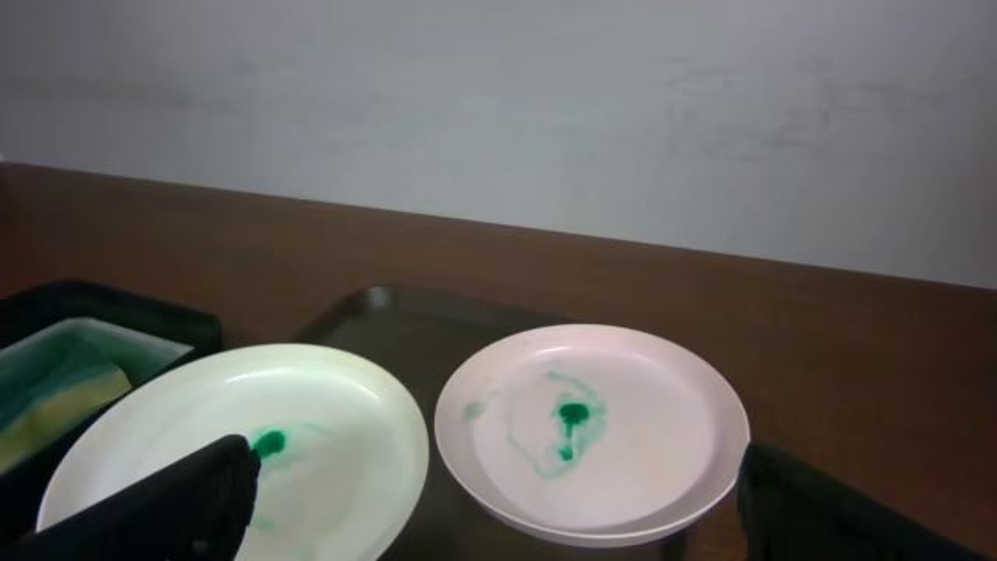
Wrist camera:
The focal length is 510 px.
**Question:** In the direction the gripper is pointing, how far off is the tray located at (404, 312)? Answer in a sentence.
**Answer:** Only counting the approach direction, the tray located at (404, 312) is forward of the fingertip plane by 337mm.

**Question:** Which way should I jog the tool to line it up with the tray located at (404, 312), left or right? Answer in a sentence.
**Answer:** Horizontally, the tray located at (404, 312) is offset from the gripper to the left.

